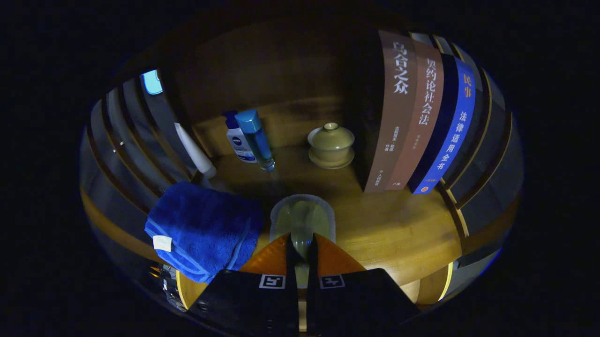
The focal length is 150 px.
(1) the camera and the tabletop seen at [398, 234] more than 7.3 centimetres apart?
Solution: yes
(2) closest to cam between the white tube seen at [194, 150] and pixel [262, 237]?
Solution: pixel [262, 237]
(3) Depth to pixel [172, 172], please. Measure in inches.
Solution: about 9 inches
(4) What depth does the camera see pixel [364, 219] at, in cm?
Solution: about 20 centimetres
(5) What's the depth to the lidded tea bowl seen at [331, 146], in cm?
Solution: about 24 centimetres
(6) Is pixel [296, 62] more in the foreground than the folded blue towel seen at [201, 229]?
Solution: no
